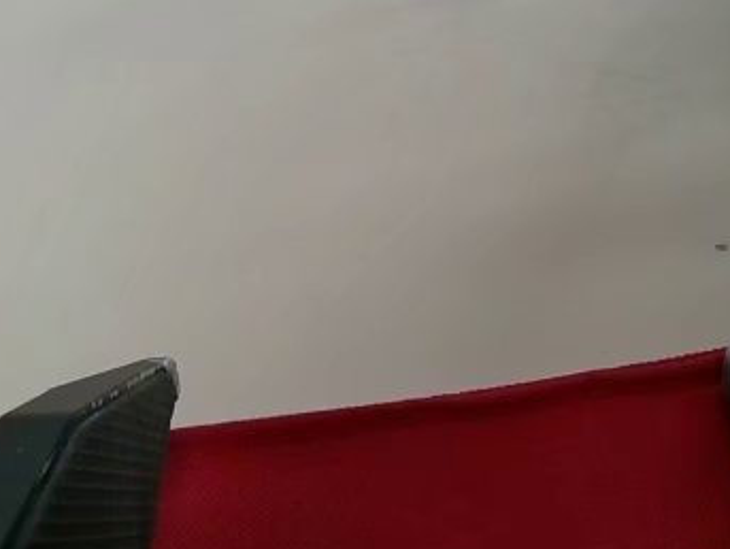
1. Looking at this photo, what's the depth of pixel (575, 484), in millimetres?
99 mm
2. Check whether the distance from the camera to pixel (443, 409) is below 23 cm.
Yes
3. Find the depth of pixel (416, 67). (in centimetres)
19.1 cm
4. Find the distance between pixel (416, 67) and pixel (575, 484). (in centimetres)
11.8 cm
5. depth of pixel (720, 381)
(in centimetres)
10.7 cm
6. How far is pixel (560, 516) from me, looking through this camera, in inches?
3.8 in
